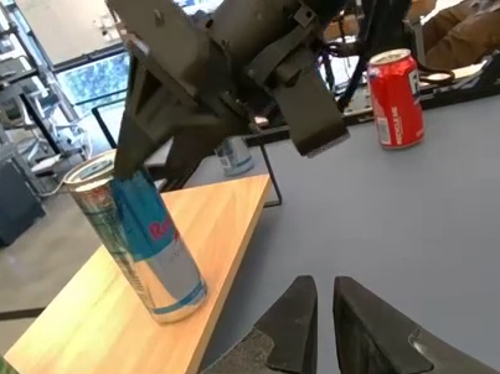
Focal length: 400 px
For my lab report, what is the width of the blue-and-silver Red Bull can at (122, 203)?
About 52 mm.
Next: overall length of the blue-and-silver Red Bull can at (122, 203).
About 140 mm.
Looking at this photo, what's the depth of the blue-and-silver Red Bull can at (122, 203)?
About 276 mm.
